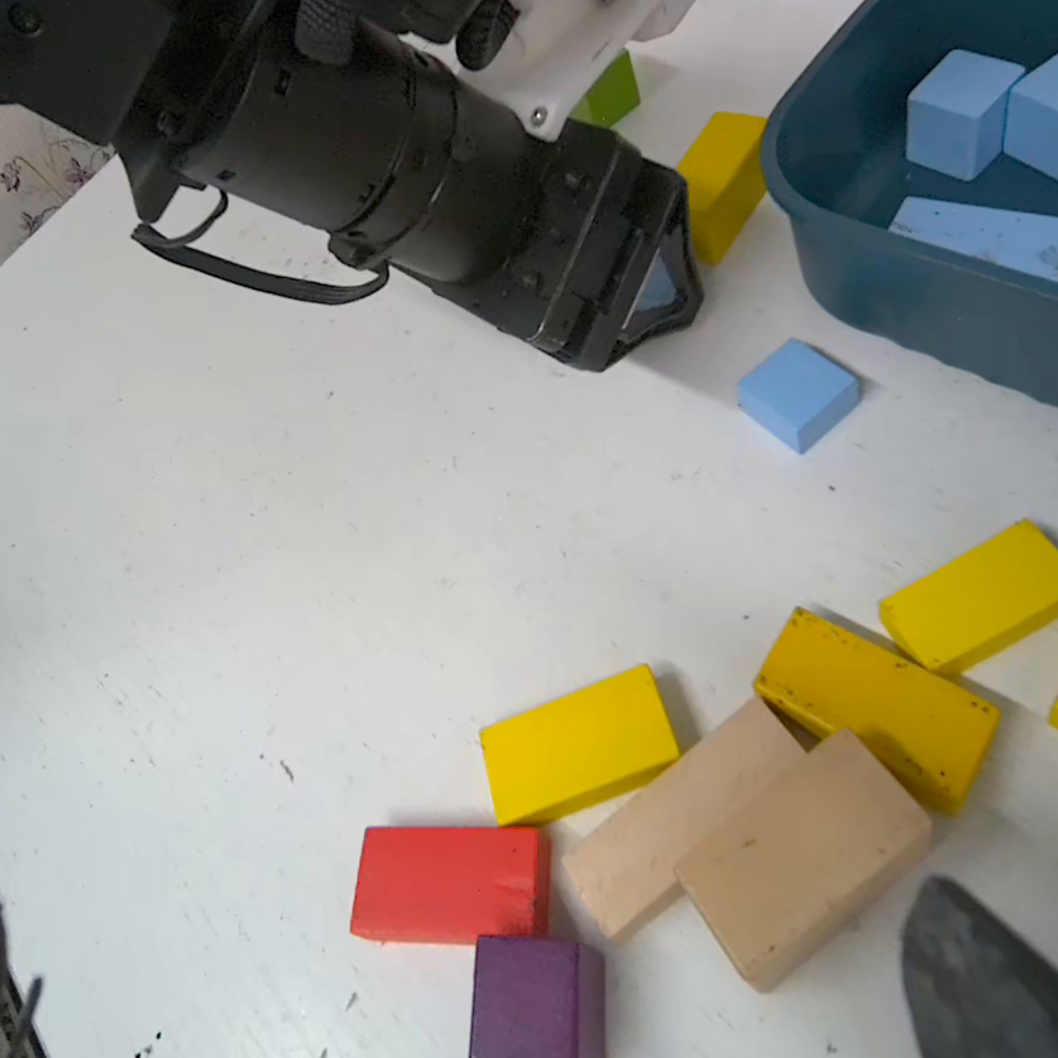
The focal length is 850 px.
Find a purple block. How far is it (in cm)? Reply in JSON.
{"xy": [531, 1011], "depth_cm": 22.4}
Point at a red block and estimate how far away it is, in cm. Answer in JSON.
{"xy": [446, 880], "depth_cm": 26.1}
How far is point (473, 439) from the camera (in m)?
0.374
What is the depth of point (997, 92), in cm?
33.3
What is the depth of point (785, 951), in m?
0.211
